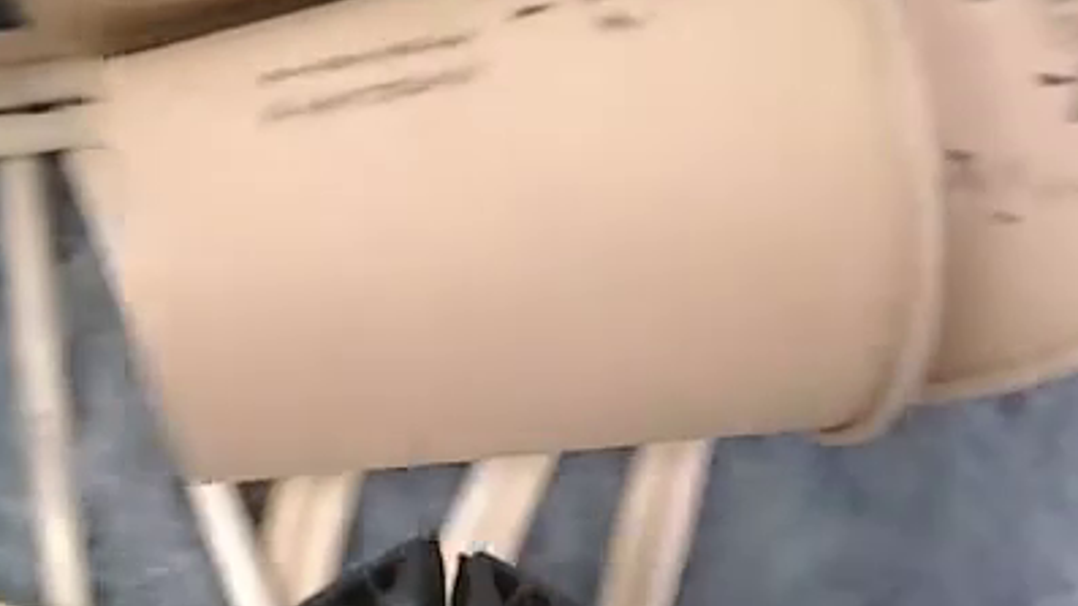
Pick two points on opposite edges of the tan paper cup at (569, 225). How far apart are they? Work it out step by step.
True size ≈ 8.8 cm
Opposite edges: (136, 336), (930, 133)
Apparent size = √((930 - 136)² + (336 - 133)²) = 820 px
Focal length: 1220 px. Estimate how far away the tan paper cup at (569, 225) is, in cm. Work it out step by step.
Depth = focal length × true size / apparent size = 1220 × 8.8 / 820 = 13.1 cm
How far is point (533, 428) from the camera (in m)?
0.14
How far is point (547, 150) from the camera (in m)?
0.13
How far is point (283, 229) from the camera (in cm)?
12.9
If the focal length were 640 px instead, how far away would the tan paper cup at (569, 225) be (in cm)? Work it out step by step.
Depth = focal length × true size / apparent size = 640 × 8.8 / 820 = 6.9 cm
